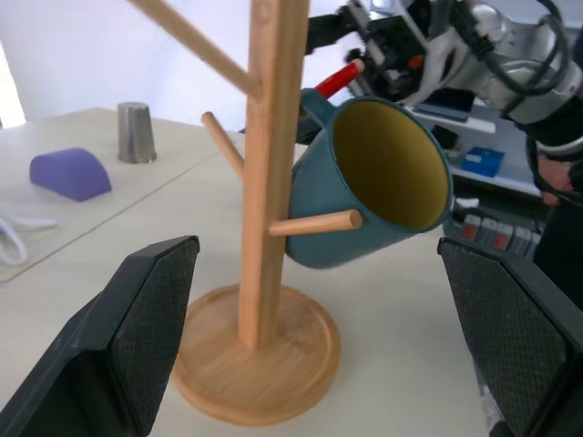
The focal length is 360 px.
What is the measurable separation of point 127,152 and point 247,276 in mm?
441

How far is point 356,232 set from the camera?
0.190 m

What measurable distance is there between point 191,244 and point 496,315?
76 millimetres

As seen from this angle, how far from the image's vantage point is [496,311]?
0.246ft

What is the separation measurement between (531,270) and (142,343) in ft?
0.260

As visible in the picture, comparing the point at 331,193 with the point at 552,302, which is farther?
the point at 331,193

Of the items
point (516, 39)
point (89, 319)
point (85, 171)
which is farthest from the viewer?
point (85, 171)

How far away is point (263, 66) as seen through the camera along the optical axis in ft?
0.546

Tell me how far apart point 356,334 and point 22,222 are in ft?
1.175

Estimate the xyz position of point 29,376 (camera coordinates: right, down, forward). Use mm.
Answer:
(-41, 25, 55)

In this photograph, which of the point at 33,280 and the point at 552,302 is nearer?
the point at 552,302

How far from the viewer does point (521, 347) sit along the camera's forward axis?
0.220 ft

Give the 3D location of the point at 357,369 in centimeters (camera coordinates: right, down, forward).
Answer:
(4.9, 11.2, 26.7)

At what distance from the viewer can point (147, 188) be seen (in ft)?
1.633

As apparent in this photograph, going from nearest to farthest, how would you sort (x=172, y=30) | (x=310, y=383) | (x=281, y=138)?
(x=172, y=30), (x=281, y=138), (x=310, y=383)

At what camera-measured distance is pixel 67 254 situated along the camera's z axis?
0.355m

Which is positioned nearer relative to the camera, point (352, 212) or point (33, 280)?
point (352, 212)

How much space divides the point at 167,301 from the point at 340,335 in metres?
0.240

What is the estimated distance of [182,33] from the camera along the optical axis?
0.143 meters

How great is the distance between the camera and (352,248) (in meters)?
0.211

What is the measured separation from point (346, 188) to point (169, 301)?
4.47 inches

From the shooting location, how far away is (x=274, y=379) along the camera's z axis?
0.239 metres

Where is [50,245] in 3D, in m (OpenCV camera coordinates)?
(-0.246, 0.027, 0.363)
